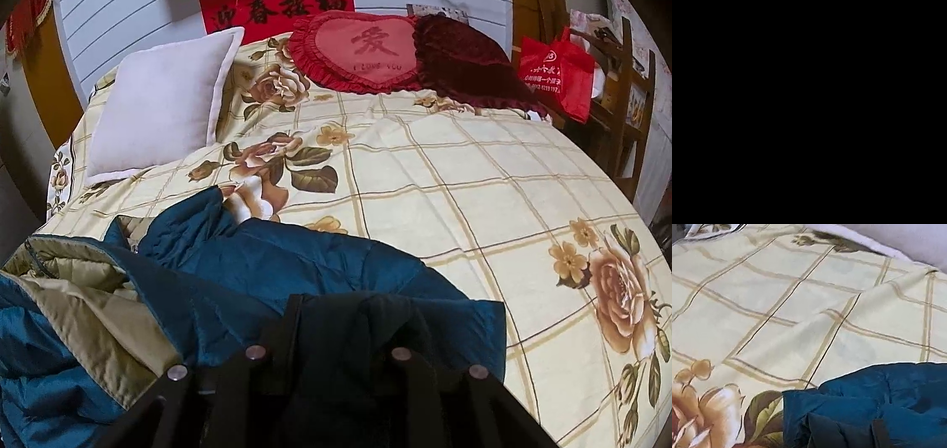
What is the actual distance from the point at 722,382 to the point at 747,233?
351mm

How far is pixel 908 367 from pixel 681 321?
0.858 ft

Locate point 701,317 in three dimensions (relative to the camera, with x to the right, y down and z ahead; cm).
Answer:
(-13.4, -2.5, 29.2)

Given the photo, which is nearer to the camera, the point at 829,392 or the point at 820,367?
the point at 829,392

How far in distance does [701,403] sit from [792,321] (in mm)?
140

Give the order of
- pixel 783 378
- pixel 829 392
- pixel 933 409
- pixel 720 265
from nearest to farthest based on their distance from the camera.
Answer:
pixel 933 409 < pixel 829 392 < pixel 783 378 < pixel 720 265

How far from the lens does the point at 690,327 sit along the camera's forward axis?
0.922 ft

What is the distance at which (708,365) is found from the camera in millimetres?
242

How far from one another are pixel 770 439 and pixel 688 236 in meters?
0.565

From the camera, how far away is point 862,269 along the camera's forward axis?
39.1cm

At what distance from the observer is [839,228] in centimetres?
46.4

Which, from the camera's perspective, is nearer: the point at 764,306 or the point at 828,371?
the point at 828,371

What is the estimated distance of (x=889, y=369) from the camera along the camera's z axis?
21.1 centimetres

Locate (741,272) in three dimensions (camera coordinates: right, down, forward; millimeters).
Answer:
(-103, -95, 364)

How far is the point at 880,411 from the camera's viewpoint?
0.569 ft

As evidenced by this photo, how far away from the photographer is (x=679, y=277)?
0.326 meters

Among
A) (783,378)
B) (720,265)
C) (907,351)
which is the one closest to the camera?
(783,378)

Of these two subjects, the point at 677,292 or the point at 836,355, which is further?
the point at 677,292

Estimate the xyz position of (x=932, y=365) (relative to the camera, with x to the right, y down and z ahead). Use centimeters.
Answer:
(11.4, 2.6, 21.8)

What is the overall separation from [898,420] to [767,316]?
19.8cm

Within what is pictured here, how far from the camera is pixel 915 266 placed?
407mm

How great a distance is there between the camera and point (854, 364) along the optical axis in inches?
9.91

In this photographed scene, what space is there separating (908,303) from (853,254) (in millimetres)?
165
